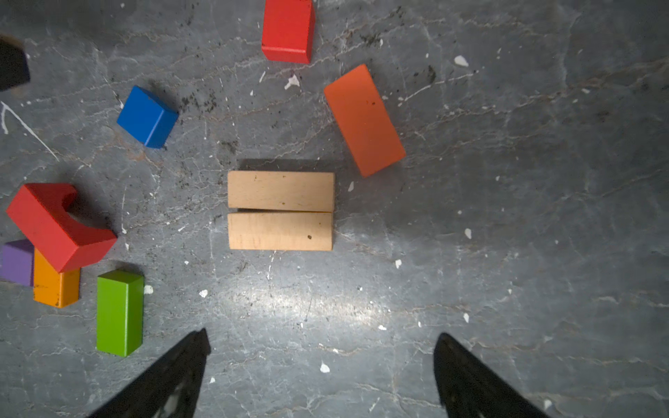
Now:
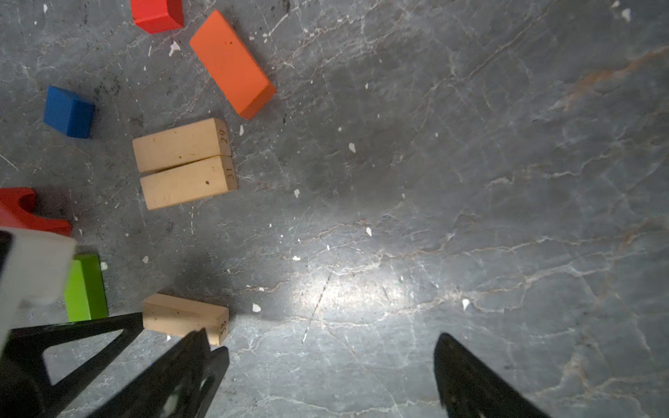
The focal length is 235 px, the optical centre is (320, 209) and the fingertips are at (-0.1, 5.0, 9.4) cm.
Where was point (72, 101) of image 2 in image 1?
[162, 111]
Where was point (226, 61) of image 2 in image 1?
[363, 121]
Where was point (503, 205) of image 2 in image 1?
[605, 321]
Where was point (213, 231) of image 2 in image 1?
[293, 281]
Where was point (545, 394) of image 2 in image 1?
out of view
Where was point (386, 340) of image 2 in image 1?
out of view
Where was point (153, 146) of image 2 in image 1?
[252, 184]
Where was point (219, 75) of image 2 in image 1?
[351, 132]
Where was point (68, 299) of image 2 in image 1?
[98, 318]
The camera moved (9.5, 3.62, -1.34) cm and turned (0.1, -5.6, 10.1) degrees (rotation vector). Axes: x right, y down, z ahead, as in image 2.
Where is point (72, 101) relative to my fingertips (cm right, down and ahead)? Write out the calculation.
Match in image 1: (162, 111)
Lens distortion: small
Corrected for the turn = (162, 111) rotated by (-0.1, 5.6, -10.1) degrees = (180, 143)
Disparity in x = 180 - 72 = 108 px
Pixels from centre = 180 - 320 = -140 px
Depth = (focal length * move right - pixels from centre * move ahead) / disparity = (235 * 9.5 - (-140) * (-1.34)) / 108 = (2232.5 - 187.6) / 108 = 2044.9 / 108 = 18.9 cm
Right of the camera: about -19.9 cm
Down from the camera: about -8.2 cm
From the fingertips = (right, down, depth) - fingertips = (-19.9, -8.2, 18.9) - (-0.1, 5.0, 9.4) = (-19.8, -13.2, 9.5) cm
If I closed now, would that point be between the fingertips? no
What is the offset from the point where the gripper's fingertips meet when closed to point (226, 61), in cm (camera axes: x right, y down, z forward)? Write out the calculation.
Match in image 1: (363, 121)
Lens distortion: small
Corrected for the turn = (363, 121) rotated by (-0.1, 5.6, -10.1) degrees = (371, 111)
Disparity in x = 371 - 226 = 145 px
Pixels from centre = 371 - 320 = 51 px
Depth = (focal length * move right - pixels from centre * move ahead) / disparity = (235 * 9.5 - 51 * (-1.34)) / 145 = (2232.5 - (-68.34)) / 145 = 2300.84 / 145 = 15.9 cm
Right of the camera: about -6.3 cm
Down from the camera: about -9.4 cm
From the fingertips = (right, down, depth) - fingertips = (-6.3, -9.4, 15.9) - (-0.1, 5.0, 9.4) = (-6.2, -14.4, 6.5) cm
If I closed now, would that point be between the fingertips? no
